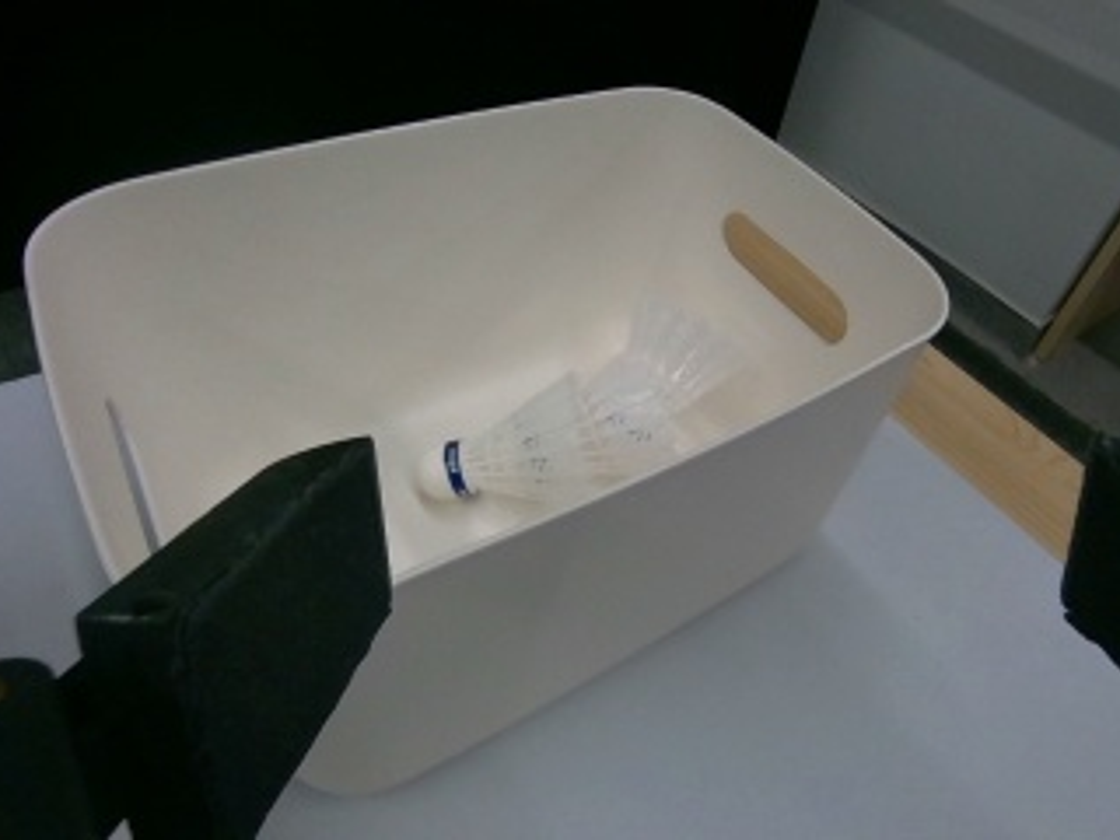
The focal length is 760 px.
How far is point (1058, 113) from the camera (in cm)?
123.5
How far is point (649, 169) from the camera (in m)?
0.358
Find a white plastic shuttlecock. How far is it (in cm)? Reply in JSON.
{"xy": [593, 432], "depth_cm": 33.1}
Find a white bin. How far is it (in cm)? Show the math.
Position in the image: (320, 292)
Endpoints: (361, 136), (646, 642)
Size in pixels = √((646 − 361)² + (642 − 136)²) = 581 px
Physical size ≈ 21.7 cm
Depth = focal length × physical size ÷ size in pixels = 760 × 21.7 ÷ 581 = 28.4 cm
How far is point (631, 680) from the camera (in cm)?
30.7
